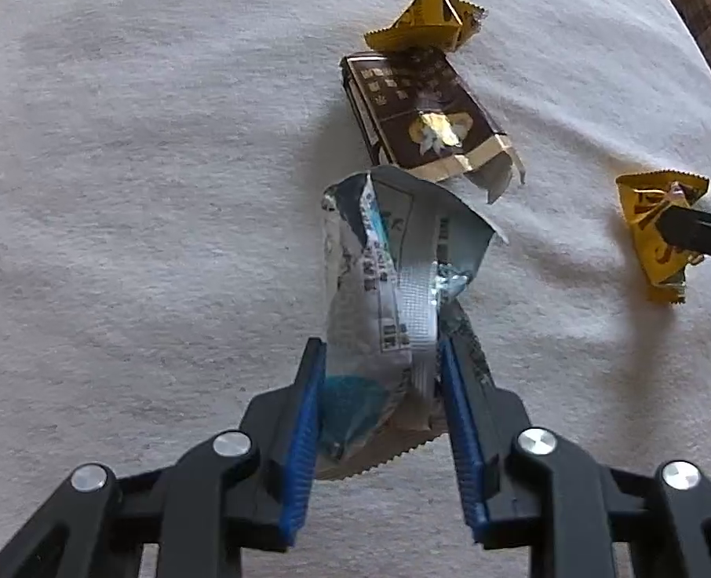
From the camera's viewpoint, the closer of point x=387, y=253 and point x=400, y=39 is point x=387, y=253.
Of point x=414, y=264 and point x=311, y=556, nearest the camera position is point x=414, y=264.
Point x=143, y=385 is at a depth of 16.2 cm.
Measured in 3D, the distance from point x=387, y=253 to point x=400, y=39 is 14.6 cm.
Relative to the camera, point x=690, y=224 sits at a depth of 17.6 cm.
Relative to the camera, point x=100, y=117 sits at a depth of 18.7 cm.
